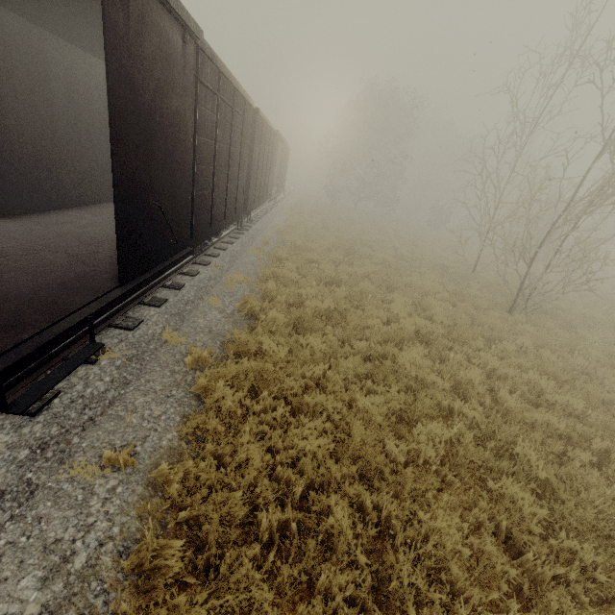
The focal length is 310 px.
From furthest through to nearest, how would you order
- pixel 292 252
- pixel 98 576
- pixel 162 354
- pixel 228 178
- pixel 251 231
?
pixel 251 231 > pixel 292 252 > pixel 228 178 > pixel 162 354 > pixel 98 576

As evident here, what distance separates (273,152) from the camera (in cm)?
1659

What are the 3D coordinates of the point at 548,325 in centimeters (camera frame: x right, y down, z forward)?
(837, 62, 1069)

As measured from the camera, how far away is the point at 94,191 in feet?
26.8

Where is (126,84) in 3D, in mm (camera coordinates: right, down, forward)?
(-2026, -2499, 3439)

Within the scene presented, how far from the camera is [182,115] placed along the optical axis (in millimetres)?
4953

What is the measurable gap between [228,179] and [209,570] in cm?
818

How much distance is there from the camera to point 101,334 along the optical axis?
16.8 ft

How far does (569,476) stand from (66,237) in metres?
9.03

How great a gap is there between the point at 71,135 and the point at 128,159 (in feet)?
16.9

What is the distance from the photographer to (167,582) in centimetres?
253

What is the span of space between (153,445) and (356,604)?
8.85 feet

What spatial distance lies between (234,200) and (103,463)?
8202 millimetres

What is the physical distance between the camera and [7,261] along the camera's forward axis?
4117 millimetres

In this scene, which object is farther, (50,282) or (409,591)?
(50,282)

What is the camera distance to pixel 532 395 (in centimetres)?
691

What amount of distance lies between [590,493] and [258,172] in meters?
13.5

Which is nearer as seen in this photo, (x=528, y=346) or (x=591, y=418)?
(x=591, y=418)

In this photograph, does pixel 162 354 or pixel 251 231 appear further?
pixel 251 231

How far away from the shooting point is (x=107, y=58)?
10.1 feet

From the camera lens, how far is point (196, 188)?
6.23 m

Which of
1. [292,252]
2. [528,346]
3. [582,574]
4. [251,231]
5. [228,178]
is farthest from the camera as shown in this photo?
[251,231]

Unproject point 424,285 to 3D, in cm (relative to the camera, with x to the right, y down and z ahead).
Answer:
(479, -89, 1262)
